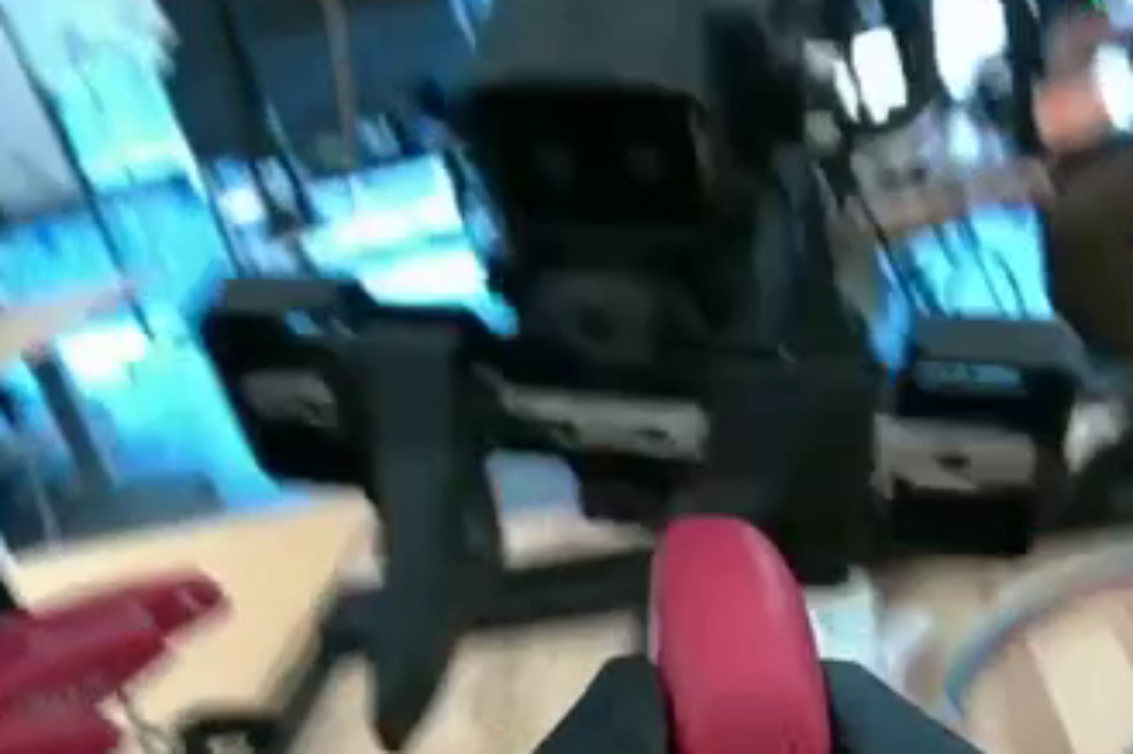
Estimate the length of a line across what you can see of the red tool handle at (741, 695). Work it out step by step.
True size ≈ 1.3 cm
Endpoints: (669, 705), (823, 684)
Size in the image = sqrt((823 - 669)^2 + (705 - 684)^2) = 155 px
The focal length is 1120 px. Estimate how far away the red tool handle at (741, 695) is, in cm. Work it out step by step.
Distance from the camera = focal length * true size / size in the image = 1120 * 1.3 / 155 = 9.4 cm
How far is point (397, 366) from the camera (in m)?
0.215
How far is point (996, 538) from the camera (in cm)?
23.1
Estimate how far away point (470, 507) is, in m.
0.210
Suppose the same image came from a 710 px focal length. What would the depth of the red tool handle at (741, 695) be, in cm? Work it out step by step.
Distance from the camera = focal length * true size / size in the image = 710 * 1.3 / 155 = 6.0 cm
